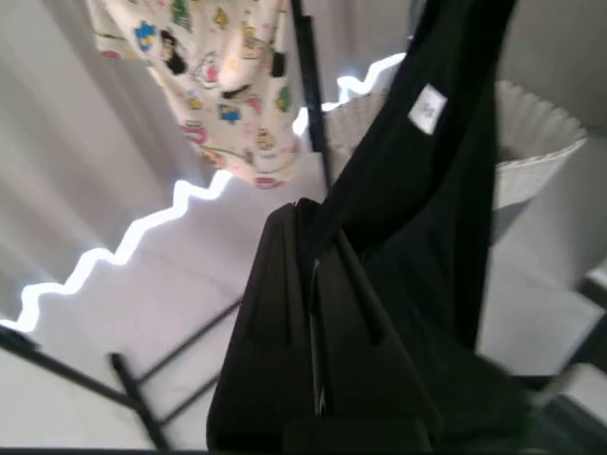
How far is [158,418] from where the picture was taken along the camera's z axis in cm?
101.9

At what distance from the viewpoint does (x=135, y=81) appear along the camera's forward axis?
1106mm

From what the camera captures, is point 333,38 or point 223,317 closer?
point 223,317

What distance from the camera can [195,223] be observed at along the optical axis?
137.3 cm

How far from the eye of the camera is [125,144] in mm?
1182

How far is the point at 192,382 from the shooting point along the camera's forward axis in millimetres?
1071

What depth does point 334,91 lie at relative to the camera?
5.418 feet

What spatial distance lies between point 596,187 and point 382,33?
2.990 feet

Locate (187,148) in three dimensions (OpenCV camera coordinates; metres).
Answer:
(-0.381, -0.259, 1.322)

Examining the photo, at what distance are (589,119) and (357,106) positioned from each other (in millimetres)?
869

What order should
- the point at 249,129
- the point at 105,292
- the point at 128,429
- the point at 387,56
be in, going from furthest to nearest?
the point at 387,56, the point at 105,292, the point at 128,429, the point at 249,129

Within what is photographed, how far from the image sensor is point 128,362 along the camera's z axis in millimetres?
1117

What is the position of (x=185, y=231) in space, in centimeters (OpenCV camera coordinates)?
(-40.0, 1.6, 135.7)

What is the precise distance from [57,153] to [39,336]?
569 mm

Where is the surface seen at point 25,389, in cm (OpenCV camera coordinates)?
(-79.2, 46.5, 108.8)

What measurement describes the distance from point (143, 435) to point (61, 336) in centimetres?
42.4

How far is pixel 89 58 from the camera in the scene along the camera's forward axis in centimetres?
98.2

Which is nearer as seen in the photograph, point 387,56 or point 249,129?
point 249,129

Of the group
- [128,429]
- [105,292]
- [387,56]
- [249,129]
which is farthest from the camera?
[387,56]

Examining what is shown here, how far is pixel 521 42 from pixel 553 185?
0.49 metres

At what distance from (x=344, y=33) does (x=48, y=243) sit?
1.24 metres

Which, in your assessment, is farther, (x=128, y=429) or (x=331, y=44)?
(x=331, y=44)

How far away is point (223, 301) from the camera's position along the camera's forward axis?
1.21 metres
